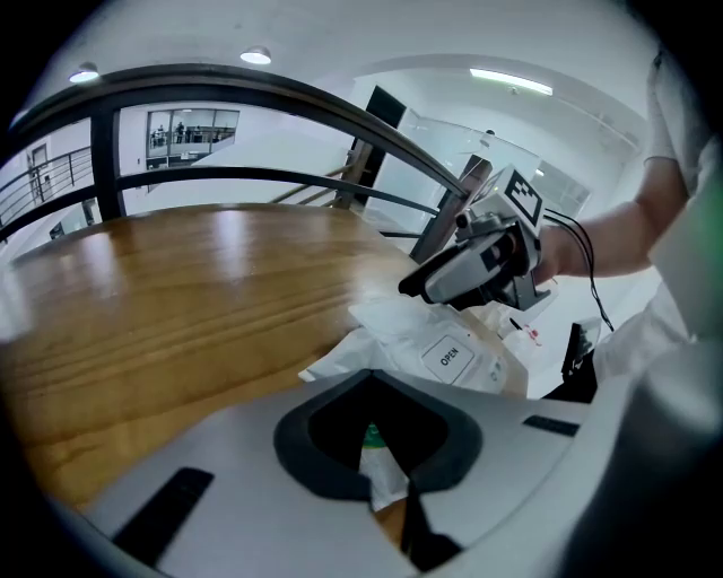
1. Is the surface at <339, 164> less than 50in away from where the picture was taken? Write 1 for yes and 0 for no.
0
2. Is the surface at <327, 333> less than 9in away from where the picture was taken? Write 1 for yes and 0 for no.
1
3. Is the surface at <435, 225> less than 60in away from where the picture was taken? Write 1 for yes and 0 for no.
1
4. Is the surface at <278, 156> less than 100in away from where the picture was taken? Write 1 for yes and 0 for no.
1
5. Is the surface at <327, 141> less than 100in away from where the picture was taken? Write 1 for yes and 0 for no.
1
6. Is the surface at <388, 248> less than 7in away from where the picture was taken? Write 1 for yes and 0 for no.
0
